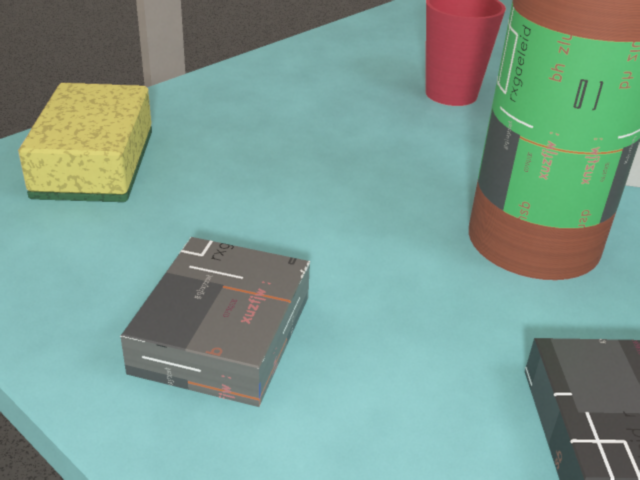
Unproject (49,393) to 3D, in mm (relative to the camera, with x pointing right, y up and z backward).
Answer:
(-136, -77, -384)

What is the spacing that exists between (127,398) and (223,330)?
0.059 meters

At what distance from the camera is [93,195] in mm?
521

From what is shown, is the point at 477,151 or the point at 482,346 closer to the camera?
the point at 482,346

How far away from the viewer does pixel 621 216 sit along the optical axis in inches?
21.21

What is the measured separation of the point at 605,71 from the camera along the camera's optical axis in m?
0.394

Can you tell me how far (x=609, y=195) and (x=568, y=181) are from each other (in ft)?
0.105

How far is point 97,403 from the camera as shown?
0.380 meters

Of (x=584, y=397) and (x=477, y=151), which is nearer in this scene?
(x=584, y=397)

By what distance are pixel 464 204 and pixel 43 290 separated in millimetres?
286

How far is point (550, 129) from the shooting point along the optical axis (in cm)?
42.0

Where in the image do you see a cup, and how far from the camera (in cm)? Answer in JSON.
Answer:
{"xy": [459, 47], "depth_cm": 63.1}

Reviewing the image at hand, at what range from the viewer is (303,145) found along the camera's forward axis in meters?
0.600

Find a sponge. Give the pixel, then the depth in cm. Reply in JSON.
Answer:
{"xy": [87, 143], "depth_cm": 50.9}

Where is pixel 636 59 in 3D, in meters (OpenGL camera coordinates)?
(0.163, 0.093, -0.392)

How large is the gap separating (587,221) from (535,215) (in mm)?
31

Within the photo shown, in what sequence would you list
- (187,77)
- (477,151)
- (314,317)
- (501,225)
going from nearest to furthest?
1. (314,317)
2. (501,225)
3. (477,151)
4. (187,77)

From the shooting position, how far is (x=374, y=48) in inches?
30.17

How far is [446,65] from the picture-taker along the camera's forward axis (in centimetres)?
64.5
